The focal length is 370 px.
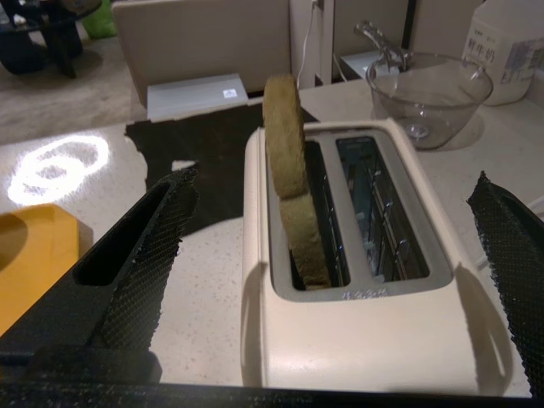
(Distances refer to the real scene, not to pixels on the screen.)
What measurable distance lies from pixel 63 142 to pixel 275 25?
159.8 centimetres

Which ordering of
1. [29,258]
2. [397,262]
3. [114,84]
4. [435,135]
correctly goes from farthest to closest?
[114,84] > [435,135] > [29,258] > [397,262]

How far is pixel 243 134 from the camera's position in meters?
0.583

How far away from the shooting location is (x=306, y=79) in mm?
1783

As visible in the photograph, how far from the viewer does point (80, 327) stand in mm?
69

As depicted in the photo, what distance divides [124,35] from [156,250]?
202.4 centimetres

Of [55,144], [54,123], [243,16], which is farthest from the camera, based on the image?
[54,123]

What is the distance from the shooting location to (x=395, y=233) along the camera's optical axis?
217 millimetres

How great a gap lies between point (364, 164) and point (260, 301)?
14.6 cm

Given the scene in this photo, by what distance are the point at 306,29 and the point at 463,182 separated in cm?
144.4

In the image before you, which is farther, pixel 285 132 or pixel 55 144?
pixel 55 144

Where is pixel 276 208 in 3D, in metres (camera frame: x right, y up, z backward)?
(0.003, -0.003, -0.225)

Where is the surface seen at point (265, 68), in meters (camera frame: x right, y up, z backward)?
(-0.033, 0.754, -2.042)

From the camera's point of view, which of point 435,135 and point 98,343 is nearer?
point 98,343

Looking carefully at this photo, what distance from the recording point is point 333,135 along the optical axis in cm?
28.3

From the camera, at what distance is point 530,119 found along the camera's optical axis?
0.563 m

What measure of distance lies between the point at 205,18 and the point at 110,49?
5.958 ft

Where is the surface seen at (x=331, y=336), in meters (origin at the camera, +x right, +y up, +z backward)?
(0.027, -0.060, -0.163)

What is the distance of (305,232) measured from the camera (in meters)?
0.194

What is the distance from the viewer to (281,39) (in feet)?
6.447

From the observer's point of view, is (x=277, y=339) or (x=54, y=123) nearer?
(x=277, y=339)

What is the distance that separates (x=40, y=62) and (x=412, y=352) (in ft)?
11.411

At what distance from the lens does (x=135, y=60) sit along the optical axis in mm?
1914
